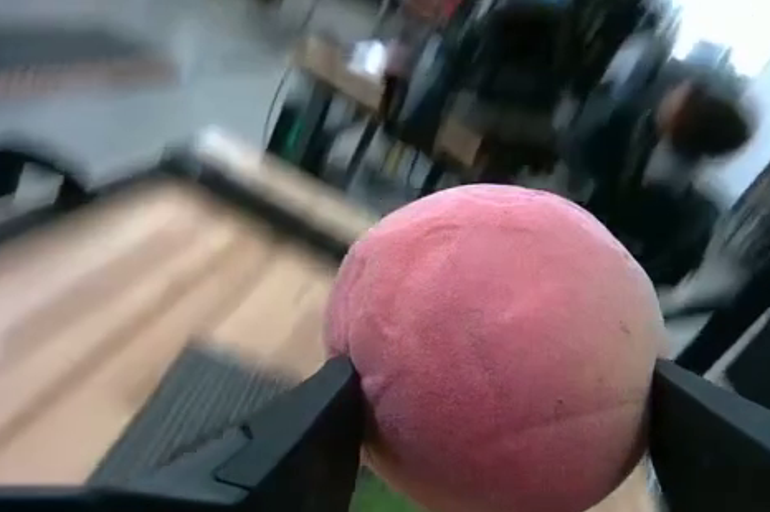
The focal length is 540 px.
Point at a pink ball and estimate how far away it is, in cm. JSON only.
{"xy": [496, 322], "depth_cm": 9.1}
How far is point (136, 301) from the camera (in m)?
0.488
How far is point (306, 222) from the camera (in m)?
0.741
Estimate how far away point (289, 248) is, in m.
0.689
